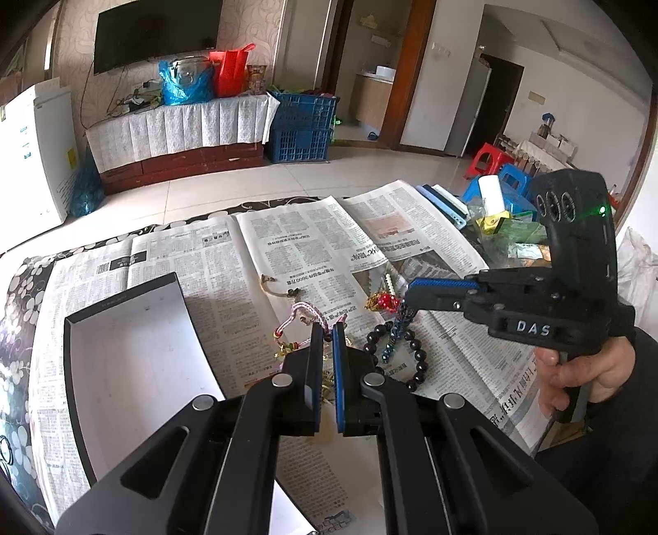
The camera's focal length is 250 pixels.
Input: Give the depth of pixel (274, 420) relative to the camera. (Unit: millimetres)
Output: 64 mm
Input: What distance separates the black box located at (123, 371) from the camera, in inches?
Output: 7.6 in
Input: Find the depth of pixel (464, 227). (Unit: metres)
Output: 0.465 m
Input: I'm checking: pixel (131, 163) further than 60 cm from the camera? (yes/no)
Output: yes
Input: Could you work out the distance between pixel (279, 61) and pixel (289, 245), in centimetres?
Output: 176.9 cm
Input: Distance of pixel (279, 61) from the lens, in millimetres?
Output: 1335 mm
